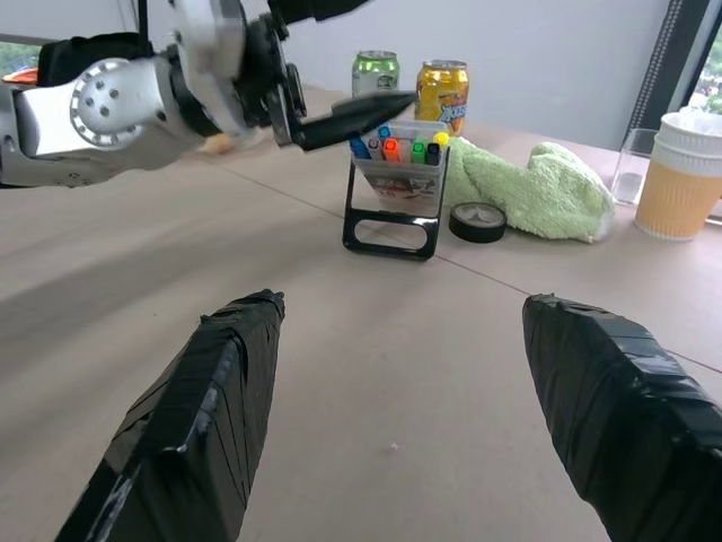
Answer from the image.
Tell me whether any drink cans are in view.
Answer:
Yes, there are.
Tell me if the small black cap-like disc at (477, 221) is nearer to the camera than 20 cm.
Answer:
no
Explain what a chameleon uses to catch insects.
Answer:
A chameleon catches insects with its long, sticky tongue.
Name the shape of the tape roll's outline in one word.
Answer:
Round
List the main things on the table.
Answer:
Two cans, markers in a holder, tape roll, towel, cups
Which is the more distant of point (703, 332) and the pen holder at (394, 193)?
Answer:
the pen holder at (394, 193)
